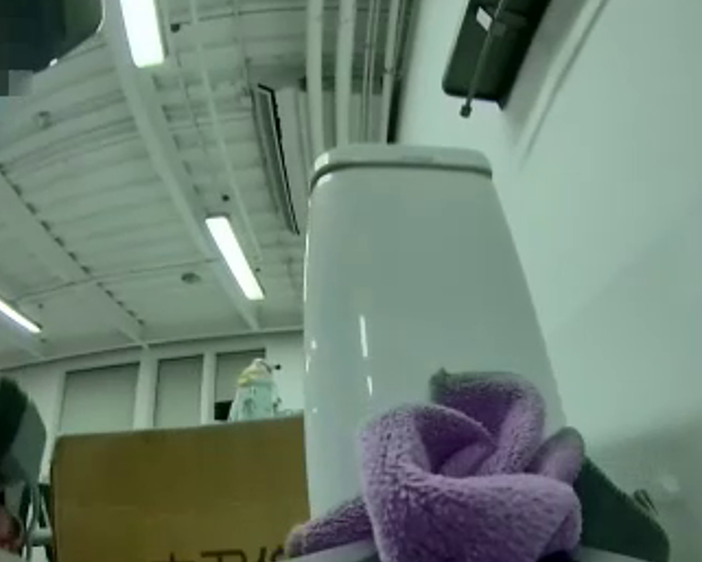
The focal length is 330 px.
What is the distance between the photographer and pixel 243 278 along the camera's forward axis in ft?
11.717

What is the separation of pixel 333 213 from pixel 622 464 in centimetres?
32.2

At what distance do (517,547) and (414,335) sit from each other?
10.7 cm

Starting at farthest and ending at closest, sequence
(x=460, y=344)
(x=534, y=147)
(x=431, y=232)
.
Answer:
(x=534, y=147)
(x=431, y=232)
(x=460, y=344)

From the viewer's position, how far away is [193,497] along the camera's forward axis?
0.451 meters

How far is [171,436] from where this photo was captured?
1.659ft

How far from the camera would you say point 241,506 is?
43.8cm

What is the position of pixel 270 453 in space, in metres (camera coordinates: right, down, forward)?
(-0.137, 0.250, 0.478)

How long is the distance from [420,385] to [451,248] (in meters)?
0.080

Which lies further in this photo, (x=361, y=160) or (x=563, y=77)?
(x=563, y=77)

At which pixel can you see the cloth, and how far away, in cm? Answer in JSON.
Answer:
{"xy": [464, 508], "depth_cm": 6.0}

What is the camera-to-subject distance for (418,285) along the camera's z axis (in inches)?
6.56

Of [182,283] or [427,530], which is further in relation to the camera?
[182,283]

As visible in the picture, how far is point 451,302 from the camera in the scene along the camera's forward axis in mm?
160

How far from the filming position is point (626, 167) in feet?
0.778

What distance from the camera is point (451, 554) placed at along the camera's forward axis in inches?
2.22

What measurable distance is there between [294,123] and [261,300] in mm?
2462

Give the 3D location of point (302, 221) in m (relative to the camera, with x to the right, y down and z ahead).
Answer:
(-0.423, -0.513, 3.122)
